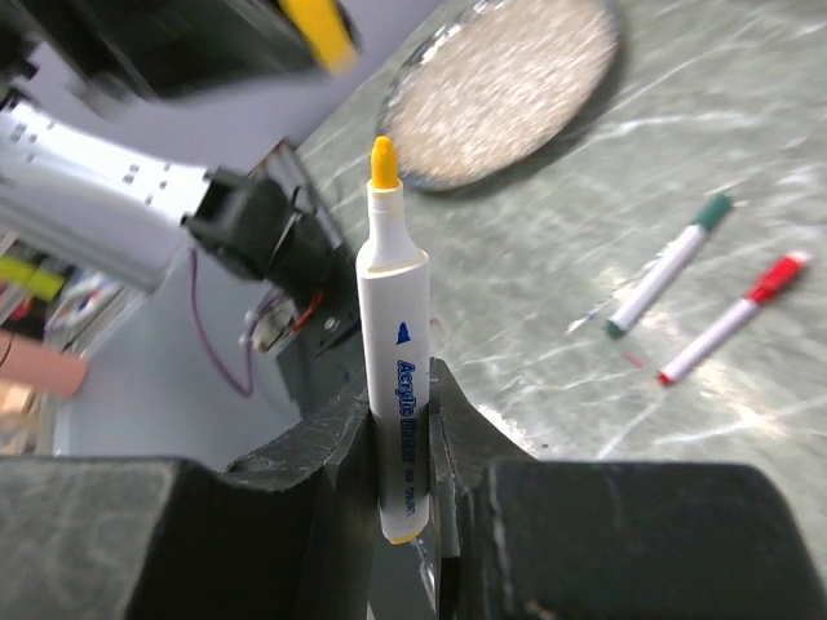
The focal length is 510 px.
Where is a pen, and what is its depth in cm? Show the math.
Location: (394, 324)
Opposite edges: (363, 340), (428, 340)
Apparent span = 428 − 363 = 65 px
True span ≈ 1.3 cm
Depth = focal length × true span ÷ apparent span = 510 × 1.3 ÷ 65 = 10.2 cm
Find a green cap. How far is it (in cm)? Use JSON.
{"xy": [712, 212], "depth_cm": 34.5}
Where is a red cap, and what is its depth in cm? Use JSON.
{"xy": [778, 277], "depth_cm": 30.0}
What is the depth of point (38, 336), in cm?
107.0
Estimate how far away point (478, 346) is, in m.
0.411
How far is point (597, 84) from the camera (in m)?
0.440
